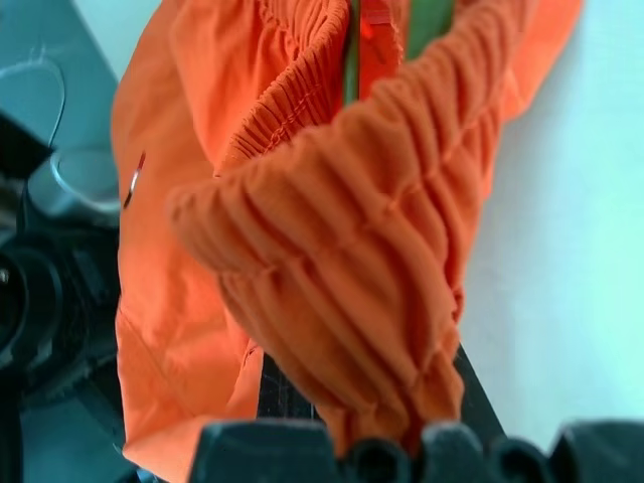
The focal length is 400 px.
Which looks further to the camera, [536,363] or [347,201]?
[536,363]

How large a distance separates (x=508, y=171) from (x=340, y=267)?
158 mm

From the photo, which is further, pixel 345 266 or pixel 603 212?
pixel 603 212

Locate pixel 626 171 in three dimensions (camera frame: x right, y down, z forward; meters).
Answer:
(0.149, -0.033, 0.193)

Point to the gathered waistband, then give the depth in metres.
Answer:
[343, 302], 0.085 metres

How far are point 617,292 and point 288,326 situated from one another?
7.00 inches

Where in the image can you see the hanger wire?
(349, 71)

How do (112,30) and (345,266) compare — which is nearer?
(345,266)

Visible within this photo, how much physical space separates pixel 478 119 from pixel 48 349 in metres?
0.333

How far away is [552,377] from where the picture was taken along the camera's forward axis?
18.6cm

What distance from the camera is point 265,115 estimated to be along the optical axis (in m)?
0.126

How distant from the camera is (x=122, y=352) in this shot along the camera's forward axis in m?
0.191

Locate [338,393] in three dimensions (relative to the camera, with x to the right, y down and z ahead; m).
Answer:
(0.004, 0.032, 0.083)

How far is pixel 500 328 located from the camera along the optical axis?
0.194 meters

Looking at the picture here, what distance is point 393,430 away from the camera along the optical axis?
81 mm

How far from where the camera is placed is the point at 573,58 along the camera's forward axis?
0.198 m

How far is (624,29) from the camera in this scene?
0.186m

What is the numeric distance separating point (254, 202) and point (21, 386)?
0.333m

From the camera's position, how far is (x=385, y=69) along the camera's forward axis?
0.452ft
